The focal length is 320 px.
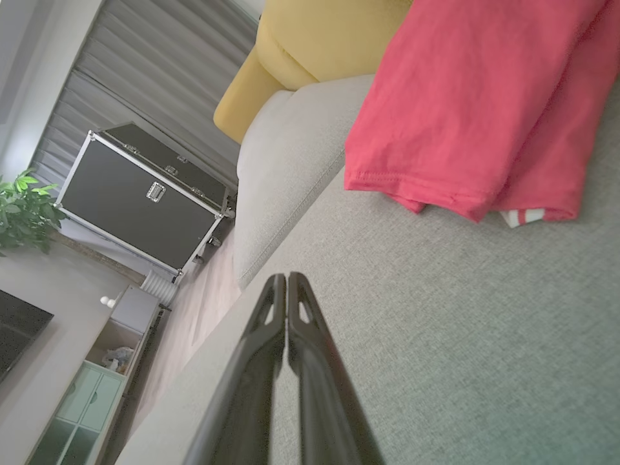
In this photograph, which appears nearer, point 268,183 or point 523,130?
point 523,130

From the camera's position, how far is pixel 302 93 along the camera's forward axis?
4.153 feet

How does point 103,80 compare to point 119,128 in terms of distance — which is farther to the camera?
point 103,80

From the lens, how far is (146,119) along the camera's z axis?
3.324 metres

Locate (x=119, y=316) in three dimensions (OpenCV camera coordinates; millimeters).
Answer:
(-1620, 713, 2527)

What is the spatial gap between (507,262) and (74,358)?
3062 mm

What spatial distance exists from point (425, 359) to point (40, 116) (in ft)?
14.047

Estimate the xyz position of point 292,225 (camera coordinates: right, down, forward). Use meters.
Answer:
(-0.036, -0.013, 0.627)

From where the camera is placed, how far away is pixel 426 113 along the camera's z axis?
0.217 meters

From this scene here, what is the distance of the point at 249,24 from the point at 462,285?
12.154 ft

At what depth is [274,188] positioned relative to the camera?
73.3cm

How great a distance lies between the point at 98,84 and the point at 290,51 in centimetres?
281.7

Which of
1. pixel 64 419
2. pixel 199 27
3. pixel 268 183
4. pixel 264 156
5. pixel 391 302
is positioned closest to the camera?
pixel 391 302

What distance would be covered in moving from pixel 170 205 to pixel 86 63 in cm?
186.3

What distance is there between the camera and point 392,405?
16.8 centimetres

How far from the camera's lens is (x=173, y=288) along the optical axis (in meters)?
3.324

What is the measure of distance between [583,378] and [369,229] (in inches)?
6.92

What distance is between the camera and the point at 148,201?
2.535 meters

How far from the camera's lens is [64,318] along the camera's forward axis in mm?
2517

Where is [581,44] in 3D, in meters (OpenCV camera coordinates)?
(0.140, -0.097, 0.175)

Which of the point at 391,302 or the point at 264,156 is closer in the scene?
the point at 391,302

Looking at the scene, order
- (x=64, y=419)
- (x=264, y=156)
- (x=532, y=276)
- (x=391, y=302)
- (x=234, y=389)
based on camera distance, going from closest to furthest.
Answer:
(x=234, y=389)
(x=532, y=276)
(x=391, y=302)
(x=264, y=156)
(x=64, y=419)

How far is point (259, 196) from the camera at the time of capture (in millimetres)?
811
